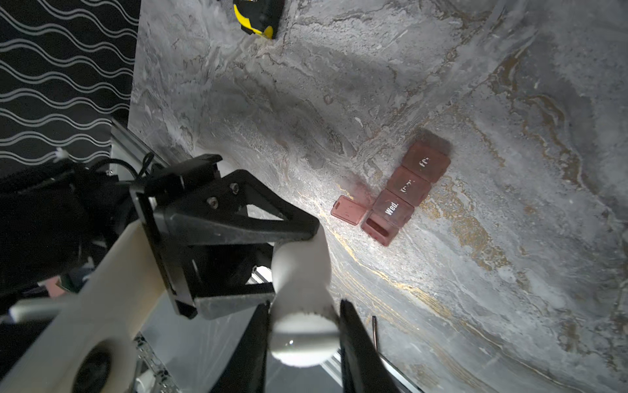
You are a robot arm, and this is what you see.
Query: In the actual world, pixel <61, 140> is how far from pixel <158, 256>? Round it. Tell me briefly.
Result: Going straight from pixel <61, 140> to pixel <158, 256> covers 60 cm.
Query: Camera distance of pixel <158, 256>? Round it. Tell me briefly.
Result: The depth of pixel <158, 256> is 14 cm.
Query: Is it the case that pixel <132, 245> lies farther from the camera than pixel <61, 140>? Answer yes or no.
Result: no
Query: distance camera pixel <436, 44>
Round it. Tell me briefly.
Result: Pixel <436, 44> lies at roughly 23 cm from the camera.
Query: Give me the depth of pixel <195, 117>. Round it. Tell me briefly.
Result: From the viewpoint of this photo, pixel <195, 117> is 42 cm away.
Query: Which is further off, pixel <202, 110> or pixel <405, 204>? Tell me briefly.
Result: Of the two, pixel <202, 110> and pixel <405, 204>, the farther is pixel <202, 110>.
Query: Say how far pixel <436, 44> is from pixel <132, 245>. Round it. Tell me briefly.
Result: In the real scene, pixel <436, 44> and pixel <132, 245> are separated by 31 cm, point to point.
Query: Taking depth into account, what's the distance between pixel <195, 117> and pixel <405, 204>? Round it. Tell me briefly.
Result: Pixel <195, 117> and pixel <405, 204> sit about 39 cm from each other.
